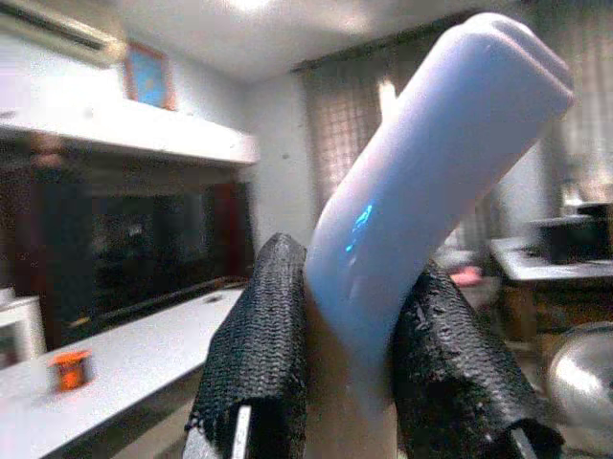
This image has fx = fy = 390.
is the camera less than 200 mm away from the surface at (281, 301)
yes

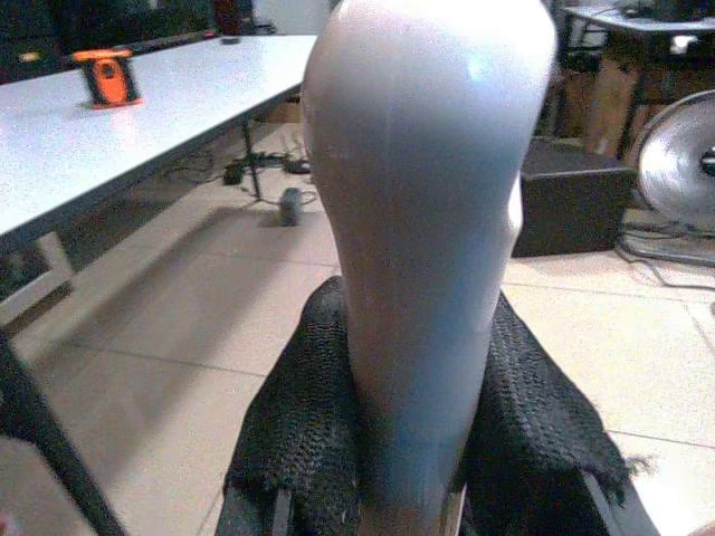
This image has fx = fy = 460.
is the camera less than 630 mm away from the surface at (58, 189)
yes

